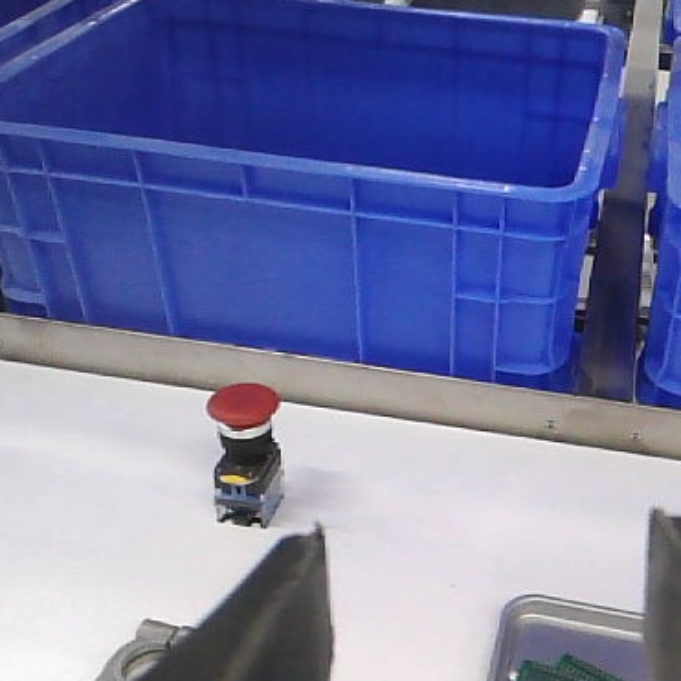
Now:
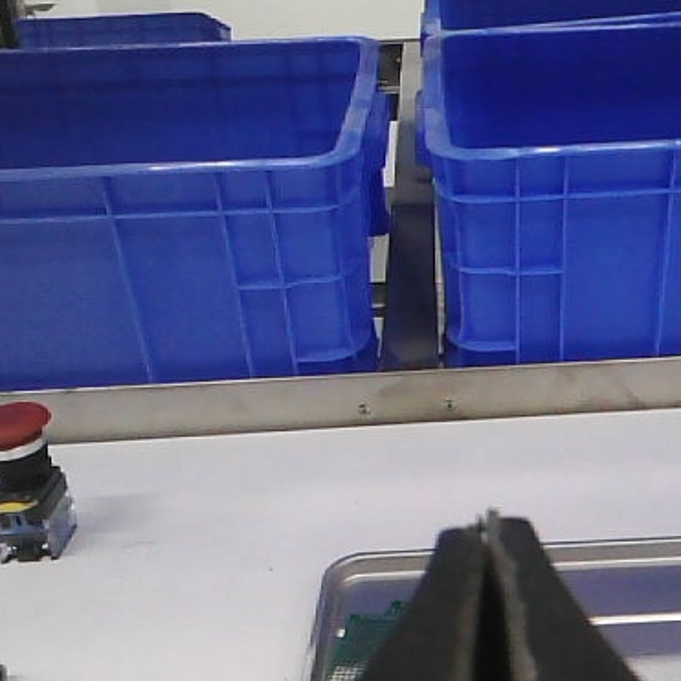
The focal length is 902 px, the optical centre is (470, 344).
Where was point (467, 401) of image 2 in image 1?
[653, 437]
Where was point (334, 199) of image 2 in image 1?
[564, 230]
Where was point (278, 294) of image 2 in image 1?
[491, 307]
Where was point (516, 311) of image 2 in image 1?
out of view
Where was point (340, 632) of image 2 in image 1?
[513, 675]
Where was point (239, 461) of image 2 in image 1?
[429, 456]
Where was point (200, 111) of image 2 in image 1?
[435, 78]
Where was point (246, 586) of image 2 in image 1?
[429, 599]
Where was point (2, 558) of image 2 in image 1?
[219, 517]
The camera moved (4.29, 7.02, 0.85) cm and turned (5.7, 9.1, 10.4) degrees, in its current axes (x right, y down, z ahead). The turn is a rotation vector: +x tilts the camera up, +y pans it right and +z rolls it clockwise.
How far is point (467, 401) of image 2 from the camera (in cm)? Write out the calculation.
In image 1: (653, 437)
Lens distortion: small
With the camera's turn undone = (653, 437) rotated by (-5.7, -9.1, -10.4) degrees = (531, 504)
Parallax in y = 504 - 401 = 103 px
Pixels from centre = 504 - 344 = 160 px
Depth = (focal length * move down - pixels from centre * move ahead) / parallax = (902 * 7.02 - 160 * 0.85) / 103 = (6332.04 - 136) / 103 = 6196.04 / 103 = 60.2 cm
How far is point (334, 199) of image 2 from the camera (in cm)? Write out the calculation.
In image 1: (564, 230)
Lens distortion: small
With the camera's turn undone = (564, 230) rotated by (-5.7, -9.1, -10.4) degrees = (407, 318)
Parallax in y = 318 - 199 = 119 px
Pixels from centre = 318 - 344 = -26 px
Depth = (focal length * move down - pixels from centre * move ahead) / parallax = (902 * 7.02 - (-26) * 0.85) / 119 = (6332.04 - (-22.1)) / 119 = 6354.14 / 119 = 53.4 cm
